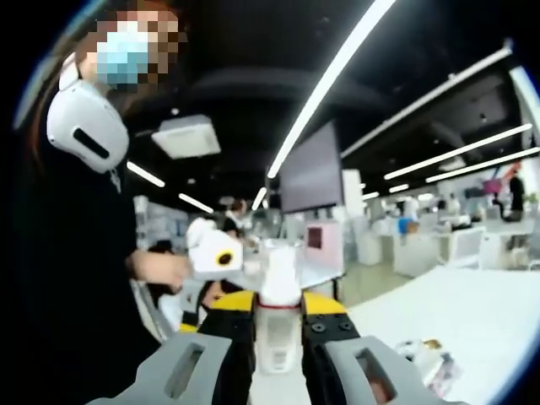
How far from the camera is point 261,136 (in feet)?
9.929

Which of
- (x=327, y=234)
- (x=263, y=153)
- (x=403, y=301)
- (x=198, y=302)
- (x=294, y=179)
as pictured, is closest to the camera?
(x=198, y=302)

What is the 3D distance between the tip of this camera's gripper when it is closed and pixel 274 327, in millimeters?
37

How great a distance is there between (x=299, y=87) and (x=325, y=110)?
713mm

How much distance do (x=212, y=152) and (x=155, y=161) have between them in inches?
66.22

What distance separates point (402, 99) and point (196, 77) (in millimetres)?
2912

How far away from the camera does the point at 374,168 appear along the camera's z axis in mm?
4652

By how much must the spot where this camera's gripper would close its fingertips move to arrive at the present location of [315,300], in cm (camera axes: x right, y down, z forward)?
(1.0, 0.1, -2.6)

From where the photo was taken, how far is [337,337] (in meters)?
0.065

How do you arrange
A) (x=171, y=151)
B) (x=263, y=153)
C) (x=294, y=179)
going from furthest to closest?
1. (x=263, y=153)
2. (x=171, y=151)
3. (x=294, y=179)

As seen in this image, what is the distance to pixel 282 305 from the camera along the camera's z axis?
0.352 feet

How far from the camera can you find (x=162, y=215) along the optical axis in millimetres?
4866

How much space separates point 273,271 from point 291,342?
0.061 m

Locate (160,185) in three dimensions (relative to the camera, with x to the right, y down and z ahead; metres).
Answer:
(-3.471, -0.766, 4.305)

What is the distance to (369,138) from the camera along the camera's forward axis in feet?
10.091

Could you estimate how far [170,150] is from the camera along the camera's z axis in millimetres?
2356

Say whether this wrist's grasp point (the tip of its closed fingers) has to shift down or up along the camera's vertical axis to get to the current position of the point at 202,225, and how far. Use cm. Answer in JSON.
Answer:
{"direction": "up", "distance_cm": 3.5}

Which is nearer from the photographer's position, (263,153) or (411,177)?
(263,153)

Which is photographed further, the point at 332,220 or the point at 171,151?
the point at 171,151

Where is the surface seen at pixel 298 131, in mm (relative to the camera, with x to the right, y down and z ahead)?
(269, -1232, 2542)

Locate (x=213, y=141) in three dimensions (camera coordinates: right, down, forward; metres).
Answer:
(-1.037, -1.093, 2.494)

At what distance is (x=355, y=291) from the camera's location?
7.613 ft

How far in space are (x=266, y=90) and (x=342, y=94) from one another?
1.078 metres

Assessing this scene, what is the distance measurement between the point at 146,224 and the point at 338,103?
5.425 metres

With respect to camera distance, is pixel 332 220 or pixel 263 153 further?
pixel 263 153

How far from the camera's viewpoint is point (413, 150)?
340.6 centimetres

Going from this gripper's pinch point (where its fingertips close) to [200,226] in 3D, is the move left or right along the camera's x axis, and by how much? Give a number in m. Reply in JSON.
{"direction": "left", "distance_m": 0.124}
